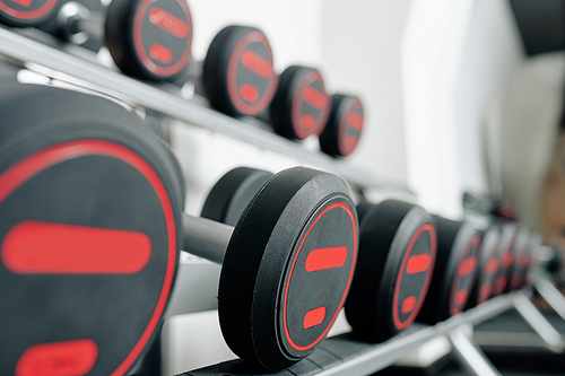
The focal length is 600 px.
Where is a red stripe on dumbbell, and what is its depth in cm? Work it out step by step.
Location: (58, 359)
Edges: (16, 365), (97, 352)
Size in the image = √((97 − 16)² + (365 − 352)²) = 82 px
Real size ≈ 4.7 cm
Depth = focal length × real size / size in the image = 600 × 4.7 / 82 = 34.4 cm
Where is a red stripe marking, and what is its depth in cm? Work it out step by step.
Location: (326, 259)
Edges: (306, 263), (346, 253)
Size in the image = √((346 − 306)² + (263 − 253)²) = 41 px
Real size ≈ 3.4 cm
Depth = focal length × real size / size in the image = 600 × 3.4 / 41 = 49.8 cm
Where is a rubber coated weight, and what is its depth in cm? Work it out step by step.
Location: (288, 267)
Edges: (257, 361), (320, 172)
Size in the image = √((320 − 257)² + (361 − 172)²) = 199 px
Real size ≈ 15.6 cm
Depth = focal length × real size / size in the image = 600 × 15.6 / 199 = 47.0 cm
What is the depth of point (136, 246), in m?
0.366
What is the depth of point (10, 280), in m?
0.323
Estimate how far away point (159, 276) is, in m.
0.383
